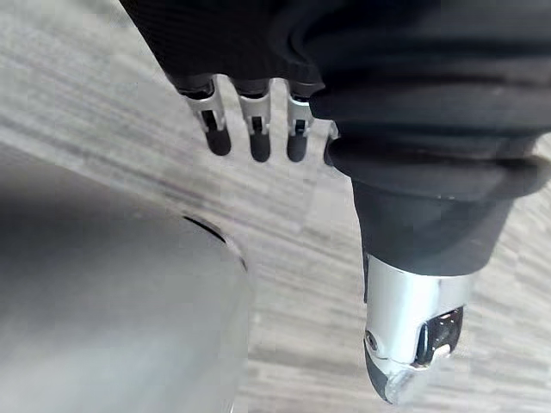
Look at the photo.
Input: What's the distance from my viewpoint to point 129,147? Round it. Don't use digits.
Output: Fifty-three centimetres
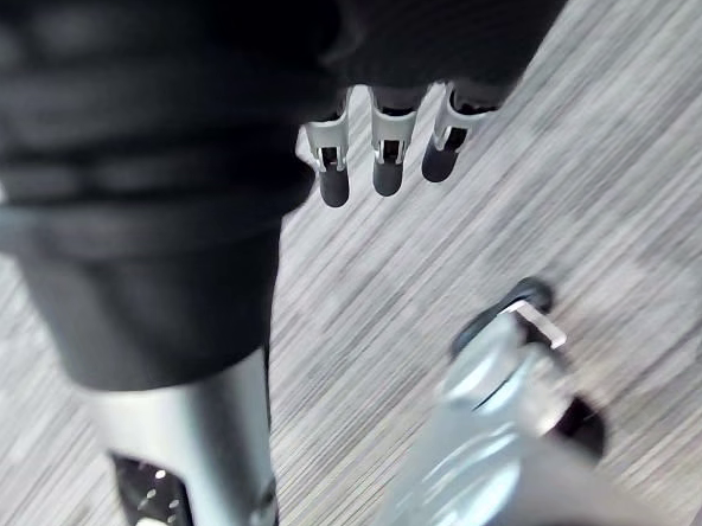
Input: What's the distance from my viewpoint to point 527,190? Round it. Don't use digits.
Output: Fifty-six centimetres
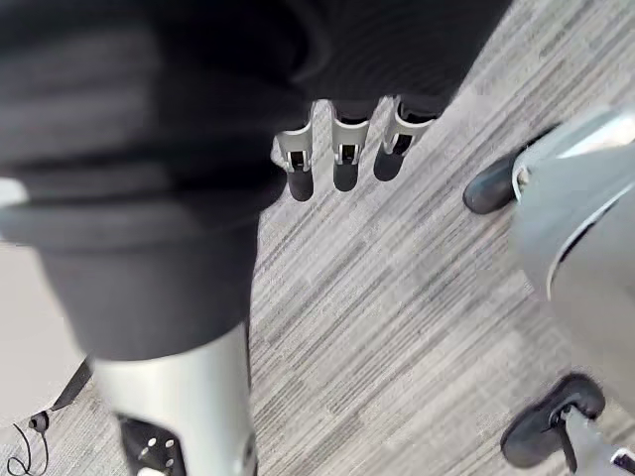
Input: What's the distance from my viewpoint to point 24,356? Round it. Don't use digits.
Output: Fifty-five centimetres
